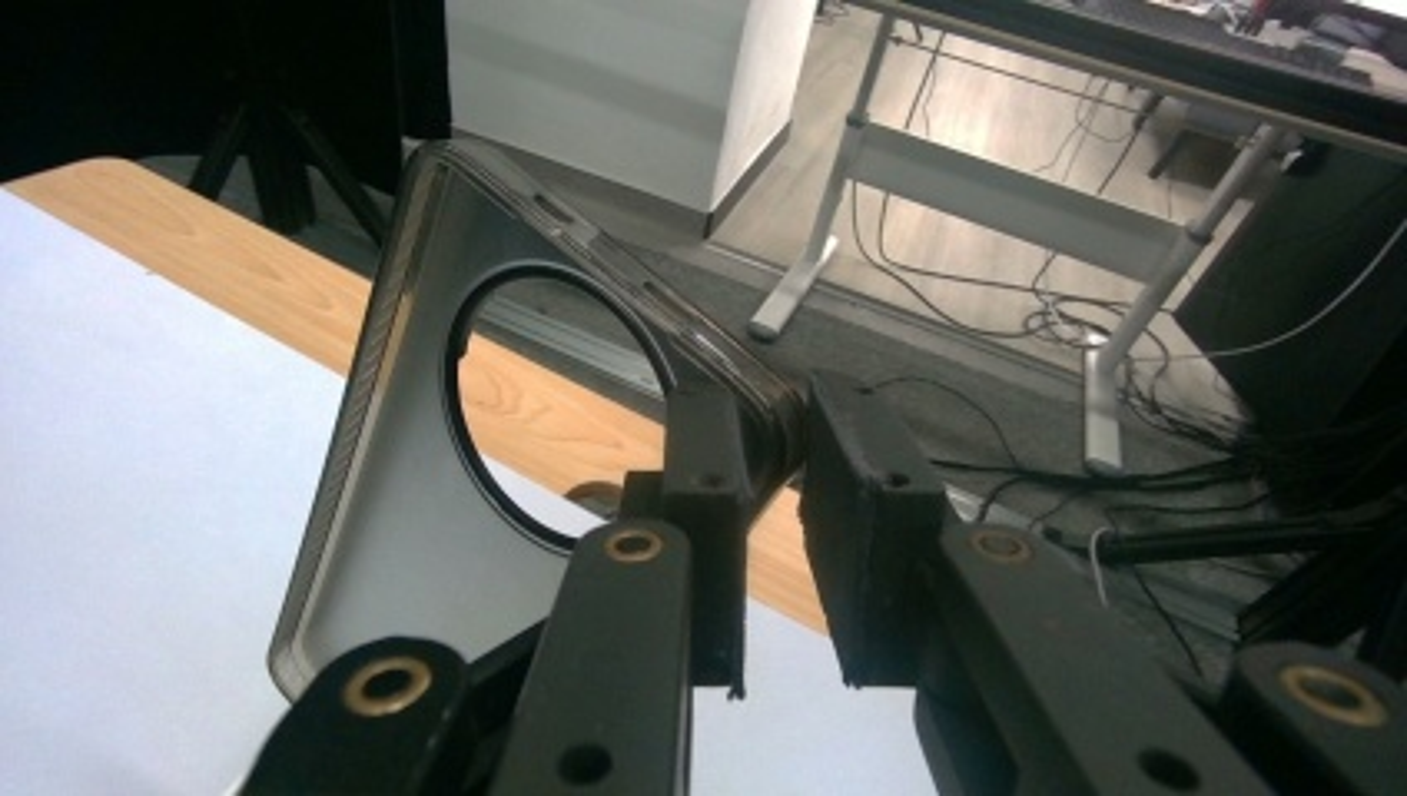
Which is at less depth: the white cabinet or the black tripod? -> The black tripod.
